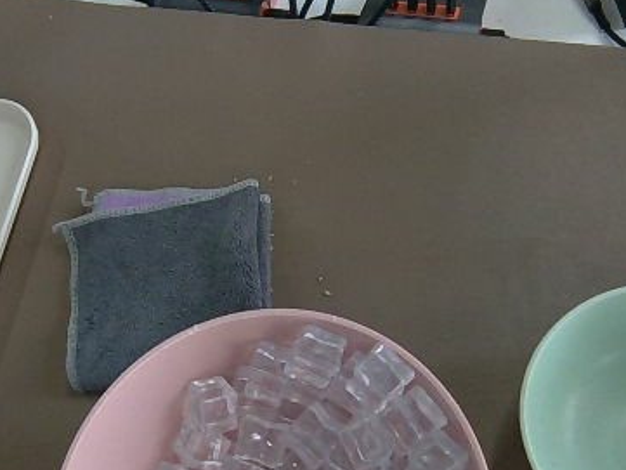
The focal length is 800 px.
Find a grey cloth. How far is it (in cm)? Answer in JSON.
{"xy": [172, 259], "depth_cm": 49.5}
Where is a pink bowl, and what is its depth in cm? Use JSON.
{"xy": [130, 429], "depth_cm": 39.9}
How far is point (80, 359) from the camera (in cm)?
47.8
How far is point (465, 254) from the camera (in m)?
0.476
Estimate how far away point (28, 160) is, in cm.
53.3
